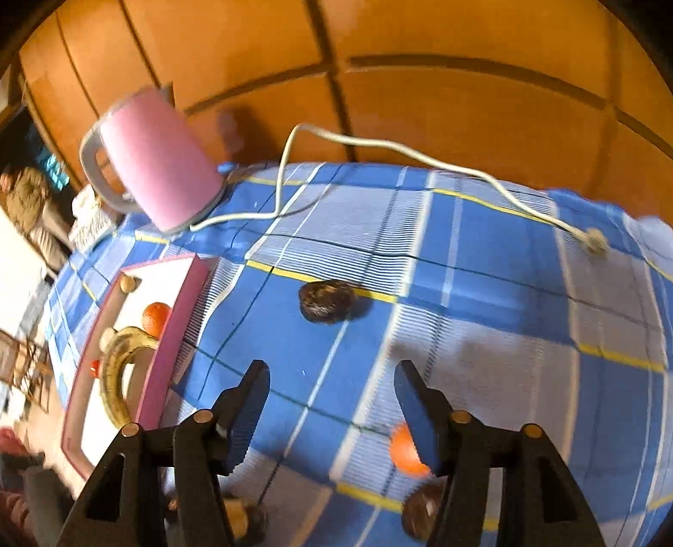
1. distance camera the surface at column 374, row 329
210 millimetres
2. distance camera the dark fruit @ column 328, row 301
203 millimetres
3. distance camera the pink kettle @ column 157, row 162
286 millimetres
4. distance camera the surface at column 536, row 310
183 millimetres
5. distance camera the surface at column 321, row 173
375 millimetres
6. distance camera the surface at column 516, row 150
268 millimetres
